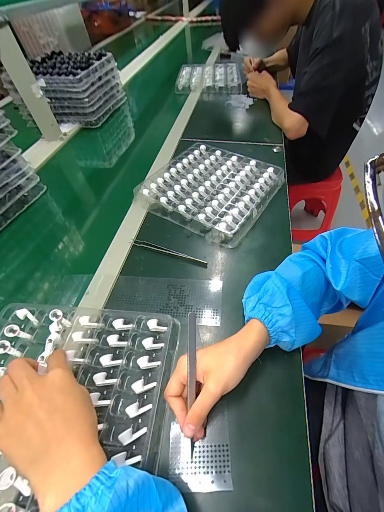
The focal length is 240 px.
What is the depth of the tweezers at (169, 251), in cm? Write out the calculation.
Edge pixels: (133, 241), (207, 262)
Physical size across the view ≈ 14.1 cm
Apparent size = √((207 − 133)² + (262 − 241)²) = 77 px
Distance = focal length × physical size ÷ apparent size = 240 × 14.1 ÷ 77 = 43.9 cm
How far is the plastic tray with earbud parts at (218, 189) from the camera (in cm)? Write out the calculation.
Edge pixels: (154, 172), (255, 223)
Physical size across the view ≈ 25.3 cm
Apparent size = √((255 − 154)² + (223 − 172)²) = 113 px
Distance = focal length × physical size ÷ apparent size = 240 × 25.3 ÷ 113 = 53.7 cm
